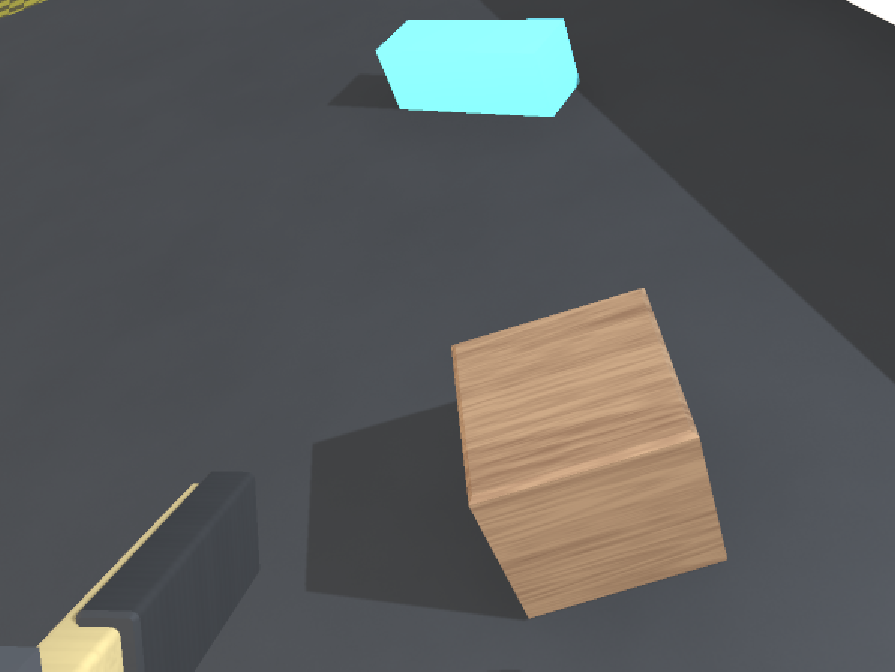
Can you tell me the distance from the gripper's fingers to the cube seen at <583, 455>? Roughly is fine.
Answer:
It's 7 cm.
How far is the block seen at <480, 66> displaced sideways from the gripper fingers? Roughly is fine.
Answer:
My estimate is 5 cm to the left.
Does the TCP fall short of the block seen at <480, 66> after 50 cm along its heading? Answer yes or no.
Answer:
No.
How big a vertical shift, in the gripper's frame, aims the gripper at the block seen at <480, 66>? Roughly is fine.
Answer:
You need 7 cm up.
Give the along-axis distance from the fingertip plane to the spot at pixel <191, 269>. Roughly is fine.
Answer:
25 cm along the approach axis.
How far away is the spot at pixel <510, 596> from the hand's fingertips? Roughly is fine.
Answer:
Looks like 11 cm.
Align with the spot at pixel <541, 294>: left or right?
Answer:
Left, as far as I can tell.
